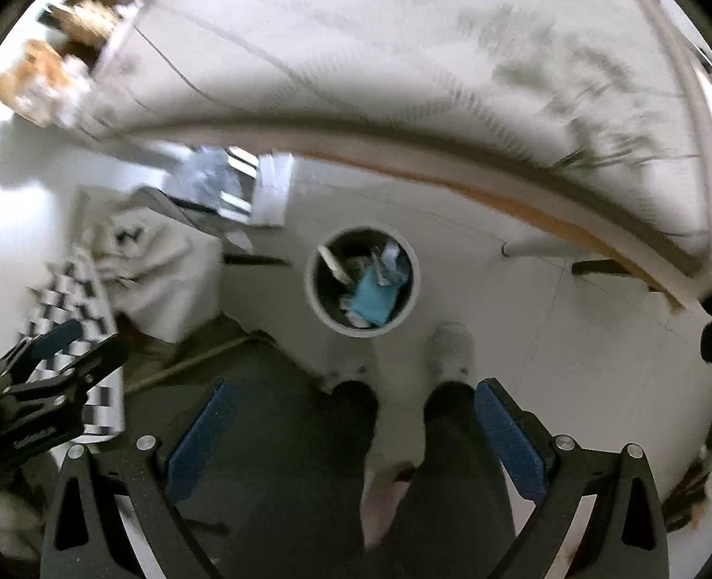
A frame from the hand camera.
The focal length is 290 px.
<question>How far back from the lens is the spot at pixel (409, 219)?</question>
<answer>It's 84.4 cm away.</answer>
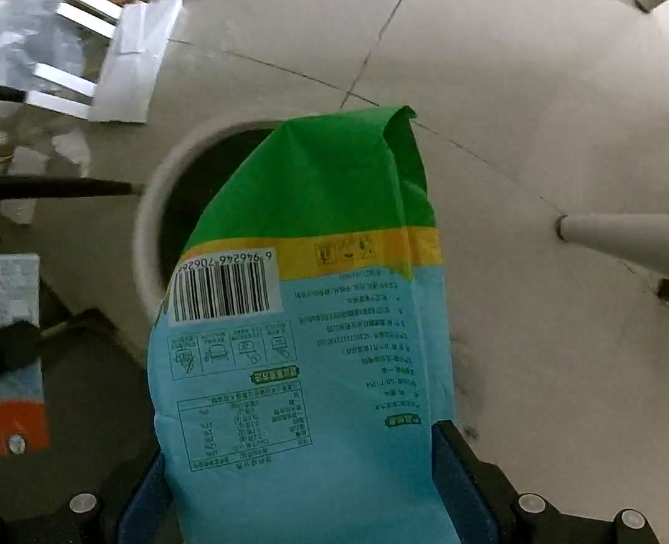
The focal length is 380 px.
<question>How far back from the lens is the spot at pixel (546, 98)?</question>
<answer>It's 47.9 cm away.</answer>
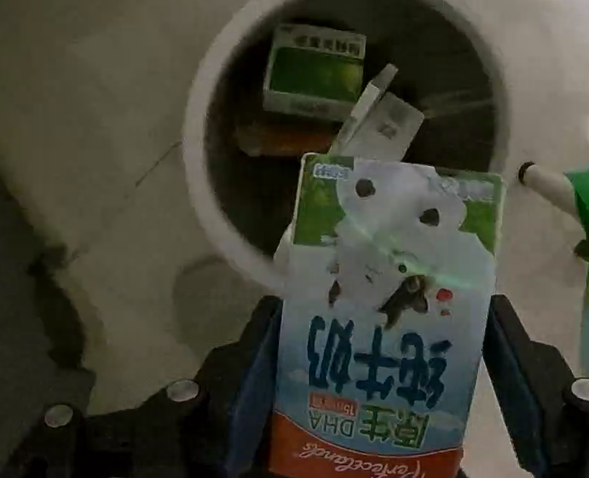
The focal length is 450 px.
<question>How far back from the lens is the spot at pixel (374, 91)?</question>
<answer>It's 34.4 cm away.</answer>
